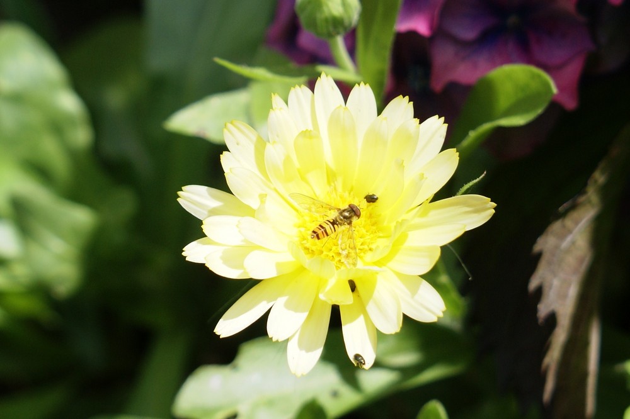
The range from the camera to the hoverfly at pixel (x=333, y=224) is 19.4 centimetres.
The z-distance from the camera to the green leaf at pixel (x=501, y=103) is 19.3 centimetres.
Seen from the camera, the yellow flower petal at pixel (x=343, y=146) lies at a depth of 18.2 centimetres.
